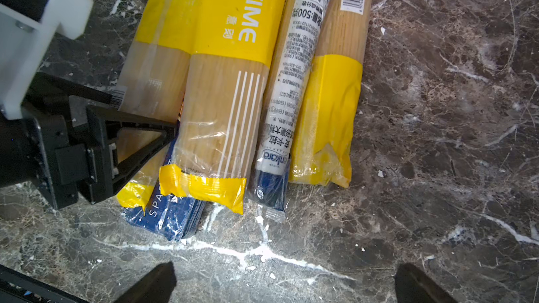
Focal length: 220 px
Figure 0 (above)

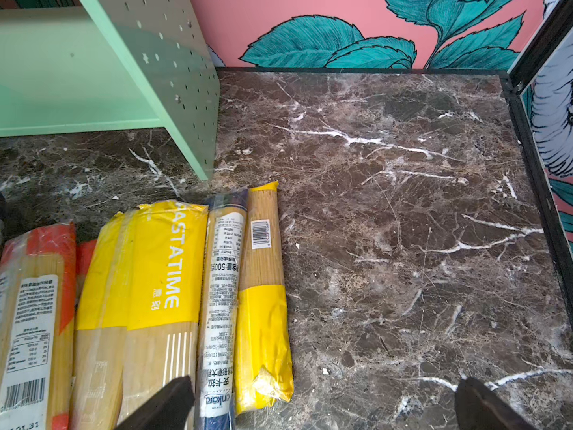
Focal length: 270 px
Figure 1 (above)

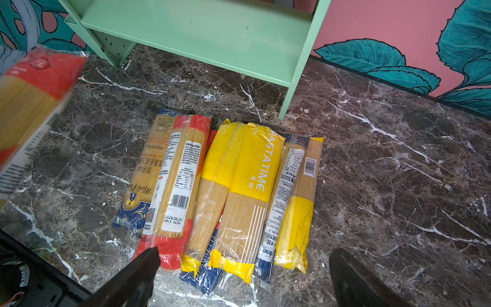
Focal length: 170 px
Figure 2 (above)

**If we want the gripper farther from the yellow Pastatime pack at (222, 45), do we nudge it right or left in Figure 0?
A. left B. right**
B. right

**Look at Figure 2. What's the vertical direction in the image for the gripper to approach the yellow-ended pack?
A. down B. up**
A. down

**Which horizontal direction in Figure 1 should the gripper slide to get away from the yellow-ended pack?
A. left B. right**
B. right

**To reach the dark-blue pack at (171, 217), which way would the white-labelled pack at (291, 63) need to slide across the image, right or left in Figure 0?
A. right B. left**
B. left

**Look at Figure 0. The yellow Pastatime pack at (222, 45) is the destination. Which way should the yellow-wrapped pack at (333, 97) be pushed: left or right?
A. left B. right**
A. left

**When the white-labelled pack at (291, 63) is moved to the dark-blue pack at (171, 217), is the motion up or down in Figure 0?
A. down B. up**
A. down

